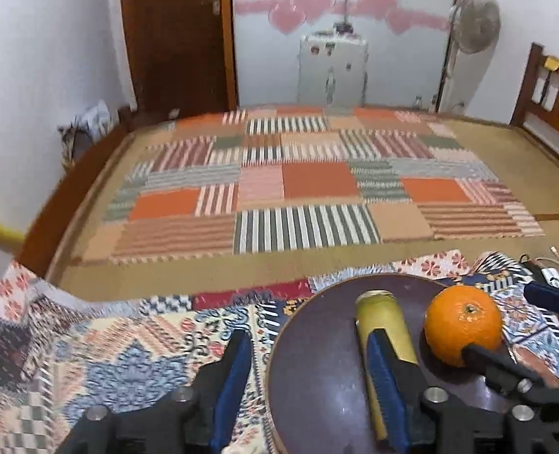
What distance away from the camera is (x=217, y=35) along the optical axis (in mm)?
2051

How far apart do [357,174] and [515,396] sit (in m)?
0.72

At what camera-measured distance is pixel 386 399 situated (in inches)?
3.14

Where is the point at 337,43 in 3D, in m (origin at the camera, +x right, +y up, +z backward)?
(0.272, 0.971, -1.353)

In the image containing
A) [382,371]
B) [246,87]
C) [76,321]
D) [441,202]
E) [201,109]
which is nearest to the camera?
[382,371]

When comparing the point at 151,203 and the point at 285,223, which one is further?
the point at 151,203

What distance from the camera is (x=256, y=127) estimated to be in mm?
1025

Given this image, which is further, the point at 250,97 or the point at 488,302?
the point at 250,97

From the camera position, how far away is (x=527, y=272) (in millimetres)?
264

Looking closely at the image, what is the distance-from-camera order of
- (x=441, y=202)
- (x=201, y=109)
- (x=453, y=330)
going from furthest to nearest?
1. (x=201, y=109)
2. (x=441, y=202)
3. (x=453, y=330)

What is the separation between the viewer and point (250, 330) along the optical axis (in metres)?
0.25

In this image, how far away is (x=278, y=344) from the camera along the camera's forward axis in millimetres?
208

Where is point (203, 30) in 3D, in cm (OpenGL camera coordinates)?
(-64.8, 159.4, -200.8)

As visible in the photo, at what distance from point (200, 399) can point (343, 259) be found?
495mm

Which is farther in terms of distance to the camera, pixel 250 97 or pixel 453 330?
pixel 250 97

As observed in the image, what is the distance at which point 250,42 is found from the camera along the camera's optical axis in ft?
5.44

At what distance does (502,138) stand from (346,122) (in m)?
0.75

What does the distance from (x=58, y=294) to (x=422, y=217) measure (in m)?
0.79

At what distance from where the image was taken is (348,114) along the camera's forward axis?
111.9cm

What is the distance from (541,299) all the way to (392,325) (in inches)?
4.49

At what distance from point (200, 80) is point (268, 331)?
8.313 feet

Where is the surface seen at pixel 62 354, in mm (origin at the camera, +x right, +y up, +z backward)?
(-230, -122, -233)

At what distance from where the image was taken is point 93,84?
1714 mm
